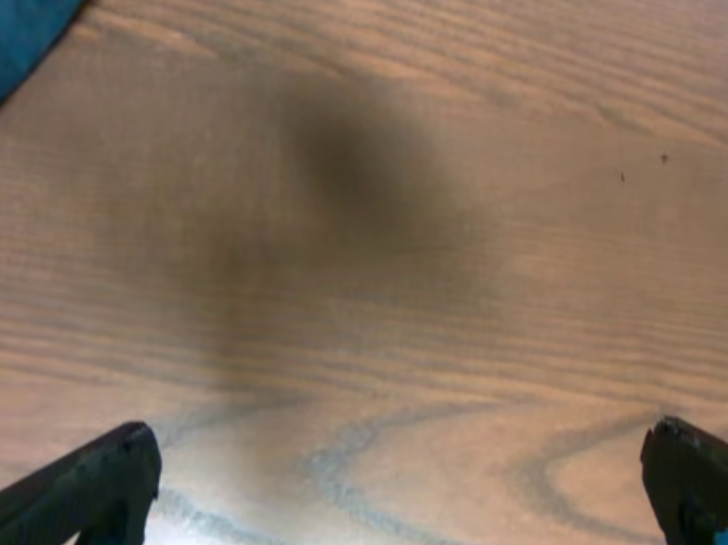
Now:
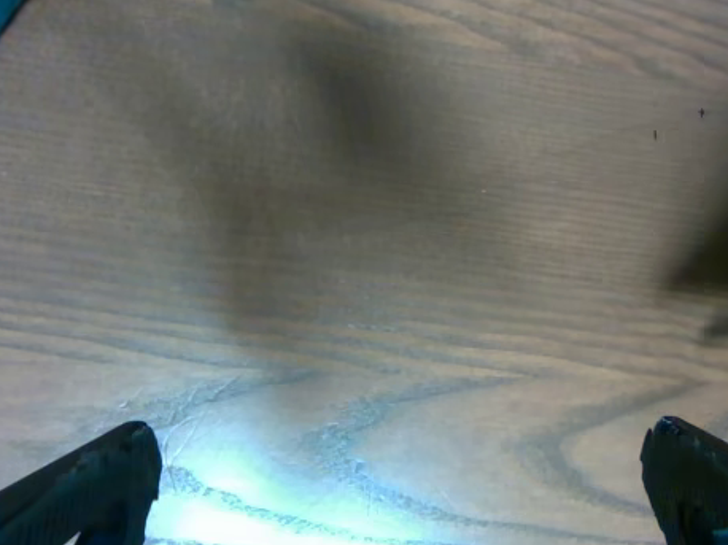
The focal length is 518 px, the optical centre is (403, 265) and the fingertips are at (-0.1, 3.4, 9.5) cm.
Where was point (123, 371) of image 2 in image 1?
[119, 393]
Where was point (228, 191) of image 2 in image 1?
[226, 224]
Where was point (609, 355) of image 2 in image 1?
[589, 381]
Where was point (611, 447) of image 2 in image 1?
[594, 472]
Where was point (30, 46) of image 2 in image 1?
[51, 91]
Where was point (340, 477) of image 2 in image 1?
[330, 501]
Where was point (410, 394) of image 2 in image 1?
[398, 419]
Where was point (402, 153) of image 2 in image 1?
[390, 192]
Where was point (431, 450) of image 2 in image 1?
[419, 475]
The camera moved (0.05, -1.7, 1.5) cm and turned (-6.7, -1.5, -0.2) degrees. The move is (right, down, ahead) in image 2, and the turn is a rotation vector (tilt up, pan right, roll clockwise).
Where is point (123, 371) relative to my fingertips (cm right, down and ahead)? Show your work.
Same point in image 1: (119, 393)
Lens distortion: small
Corrected for the turn = (119, 393) rotated by (6.7, 1.5, 0.2) degrees = (142, 328)
Shift in y = 328 - 371 = -43 px
Pixels from centre = 328 - 265 = 63 px
Depth = (focal length * move down - pixels from centre * move ahead) / shift = (518 * (-1.7) - 63 * 1.5) / (-43) = (-880.6 - 94.5) / (-43) = -975.1 / (-43) = 22.7 cm
Right of the camera = (x - centre x) * depth / focal length = (123 - 403) * 22.7 / 518 = -12.3 cm
Down from the camera = (y - centre y) * depth / focal length = (371 - 265) * 22.7 / 518 = 4.6 cm
Offset = (right, down, depth) - fingertips = (-12.3, 4.6, 22.7) - (-0.1, 3.4, 9.5) = (-12.2, 1.2, 13.2) cm
Would the fingertips close on that exact spot? no
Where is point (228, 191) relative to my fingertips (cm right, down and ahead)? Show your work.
Same point in image 1: (226, 224)
Lens distortion: small
Corrected for the turn = (226, 224) rotated by (6.7, 1.5, 0.2) degrees = (239, 162)
Shift in y = 162 - 191 = -29 px
Pixels from centre = 162 - 265 = -103 px
Depth = (focal length * move down - pixels from centre * move ahead) / shift = (518 * (-1.7) - (-103) * 1.5) / (-29) = (-880.6 - (-154.5)) / (-29) = -726.1 / (-29) = 25.0 cm
Right of the camera = (x - centre x) * depth / focal length = (228 - 403) * 25.0 / 518 = -8.4 cm
Down from the camera = (y - centre y) * depth / focal length = (191 - 265) * 25.0 / 518 = -3.6 cm
Offset = (right, down, depth) - fingertips = (-8.4, -3.6, 25.0) - (-0.1, 3.4, 9.5) = (-8.3, -7.0, 15.5) cm
Would the fingertips close on that exact spot? no
